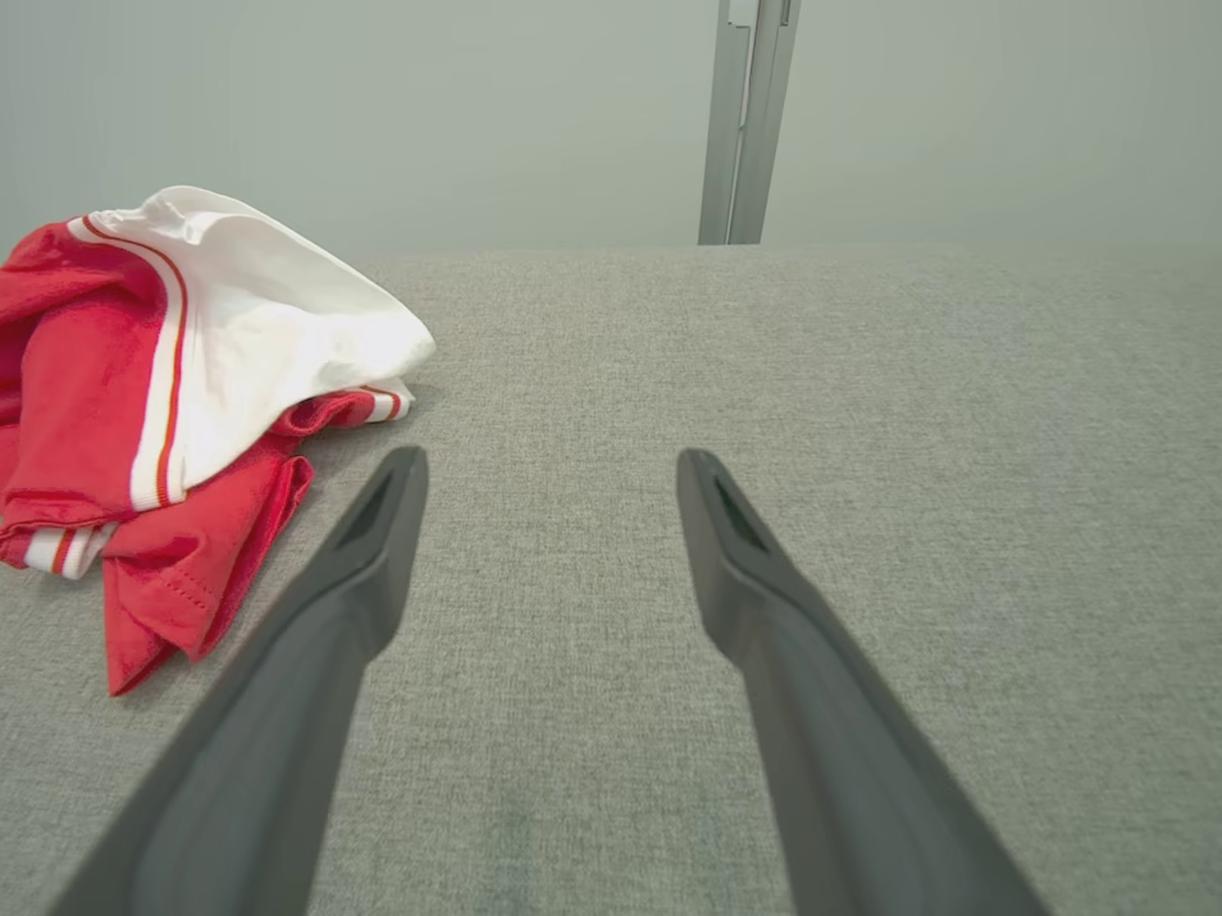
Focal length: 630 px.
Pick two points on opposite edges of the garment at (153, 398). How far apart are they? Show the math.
Physical size ≈ 15.2 cm
Opposite edges: (14, 565), (292, 232)
Size in the image = √((292 − 14)² + (565 − 232)²) = 434 px
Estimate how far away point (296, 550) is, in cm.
22.0
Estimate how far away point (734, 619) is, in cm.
8.2
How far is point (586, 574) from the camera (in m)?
0.20
